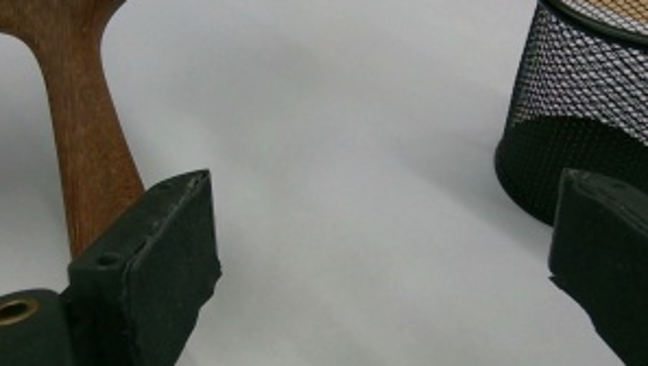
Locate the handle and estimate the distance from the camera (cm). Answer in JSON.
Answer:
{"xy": [84, 144], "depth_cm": 14.5}

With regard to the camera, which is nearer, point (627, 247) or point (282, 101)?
point (627, 247)

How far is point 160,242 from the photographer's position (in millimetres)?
72

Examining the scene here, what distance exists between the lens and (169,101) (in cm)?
29.5

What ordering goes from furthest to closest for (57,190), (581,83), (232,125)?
(232,125) > (57,190) > (581,83)

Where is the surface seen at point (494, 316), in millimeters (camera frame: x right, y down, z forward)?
(68, 53, 187)

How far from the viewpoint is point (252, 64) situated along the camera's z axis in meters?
0.32

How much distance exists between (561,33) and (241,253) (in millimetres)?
158

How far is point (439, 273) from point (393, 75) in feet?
0.50

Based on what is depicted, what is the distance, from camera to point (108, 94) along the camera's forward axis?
0.495ft

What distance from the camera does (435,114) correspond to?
0.909 ft

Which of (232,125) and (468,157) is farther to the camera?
(232,125)

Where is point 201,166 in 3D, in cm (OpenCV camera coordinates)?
(-6.4, -0.9, 25.4)

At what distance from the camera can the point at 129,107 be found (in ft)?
0.96

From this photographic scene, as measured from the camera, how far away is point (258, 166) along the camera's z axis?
0.25 metres

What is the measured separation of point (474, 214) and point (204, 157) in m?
0.14

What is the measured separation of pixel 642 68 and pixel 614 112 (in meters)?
0.02

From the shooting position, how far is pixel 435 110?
0.28m
